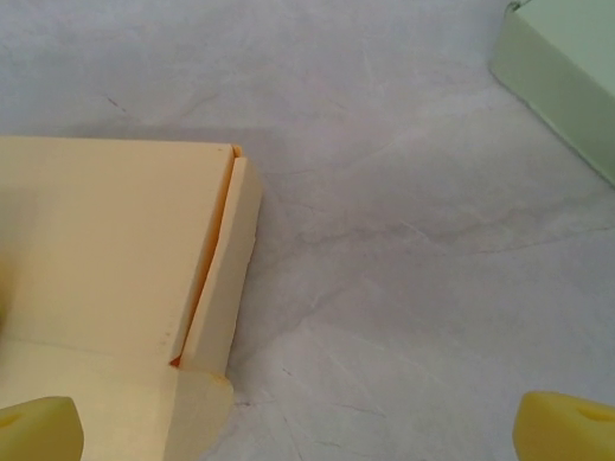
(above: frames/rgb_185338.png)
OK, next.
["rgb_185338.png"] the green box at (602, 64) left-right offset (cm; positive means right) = +12.7
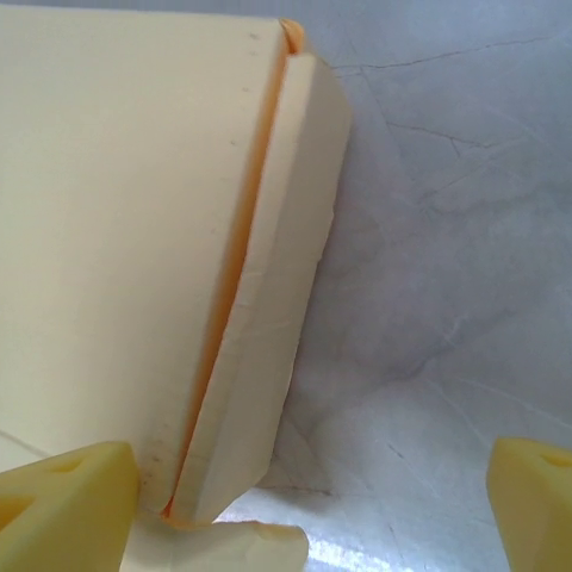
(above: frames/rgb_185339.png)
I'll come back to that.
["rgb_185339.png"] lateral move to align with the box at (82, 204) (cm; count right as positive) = -5.1
